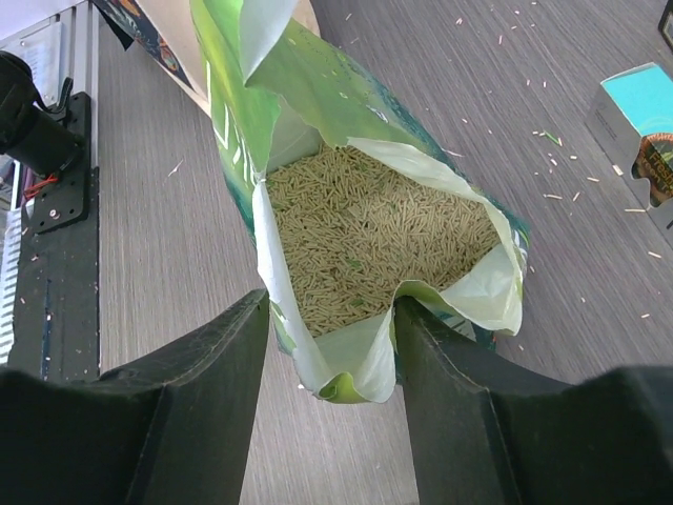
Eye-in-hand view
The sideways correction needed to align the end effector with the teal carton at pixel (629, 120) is twenty-one centimetres right.
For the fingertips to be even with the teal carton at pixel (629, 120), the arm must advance eighteen centimetres.
